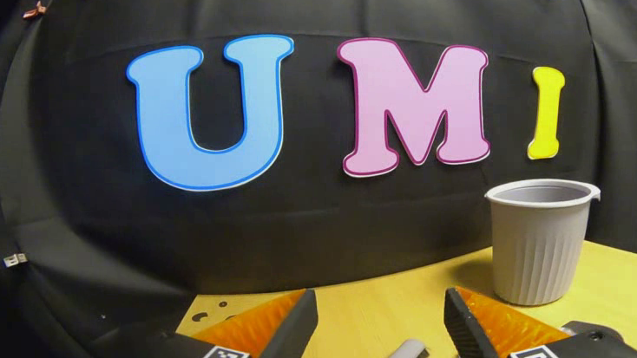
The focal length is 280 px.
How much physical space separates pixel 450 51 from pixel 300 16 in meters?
0.304

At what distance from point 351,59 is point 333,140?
165 mm

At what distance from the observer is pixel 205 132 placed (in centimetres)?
43.4

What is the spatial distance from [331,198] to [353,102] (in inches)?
7.80

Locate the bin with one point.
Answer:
(540,240)

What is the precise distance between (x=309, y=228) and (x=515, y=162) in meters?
0.506

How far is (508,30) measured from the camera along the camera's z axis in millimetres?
460

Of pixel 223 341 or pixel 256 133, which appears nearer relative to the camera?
pixel 223 341

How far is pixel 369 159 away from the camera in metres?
0.483

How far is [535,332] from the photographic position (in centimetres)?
6.2

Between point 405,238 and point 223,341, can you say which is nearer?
point 223,341

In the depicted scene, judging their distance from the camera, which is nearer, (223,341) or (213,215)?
(223,341)

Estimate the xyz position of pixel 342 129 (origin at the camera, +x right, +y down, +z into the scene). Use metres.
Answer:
(0.040, -0.097, 0.470)

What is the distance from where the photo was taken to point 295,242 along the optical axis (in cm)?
51.3

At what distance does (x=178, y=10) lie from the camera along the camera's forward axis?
365 millimetres

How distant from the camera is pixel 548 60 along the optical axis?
49.2 centimetres

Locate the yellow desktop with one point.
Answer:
(382, 327)

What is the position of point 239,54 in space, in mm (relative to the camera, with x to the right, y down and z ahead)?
(-141, -229, 408)

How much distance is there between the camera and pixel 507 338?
6.5 centimetres
